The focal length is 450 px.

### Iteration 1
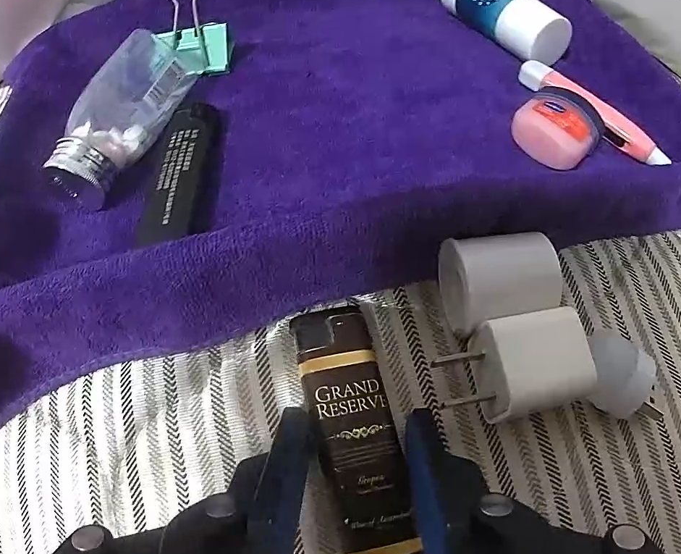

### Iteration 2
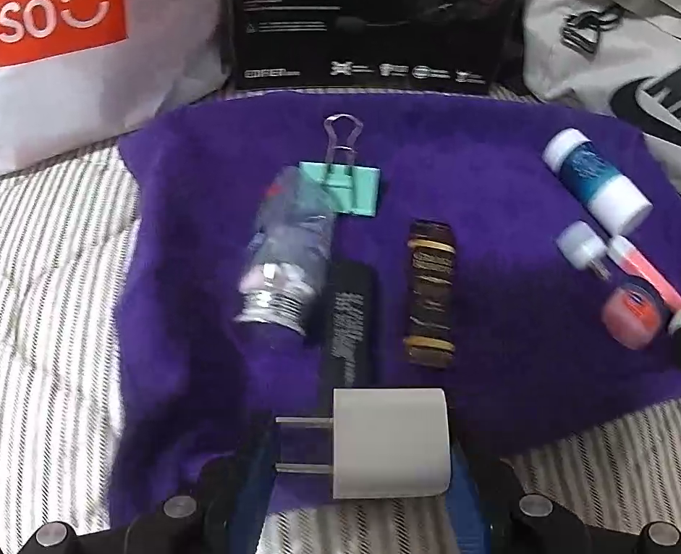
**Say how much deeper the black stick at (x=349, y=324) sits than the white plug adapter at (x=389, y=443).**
9.4 cm

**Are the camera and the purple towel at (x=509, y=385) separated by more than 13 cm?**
yes

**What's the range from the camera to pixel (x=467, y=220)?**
24.9 cm

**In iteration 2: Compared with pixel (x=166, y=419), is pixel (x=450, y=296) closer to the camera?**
no

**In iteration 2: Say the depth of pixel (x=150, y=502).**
11.8 cm

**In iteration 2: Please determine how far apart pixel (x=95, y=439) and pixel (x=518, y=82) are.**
41.6 cm

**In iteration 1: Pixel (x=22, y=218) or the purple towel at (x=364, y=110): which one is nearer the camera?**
pixel (x=22, y=218)

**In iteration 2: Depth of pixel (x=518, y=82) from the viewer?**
35.7 cm

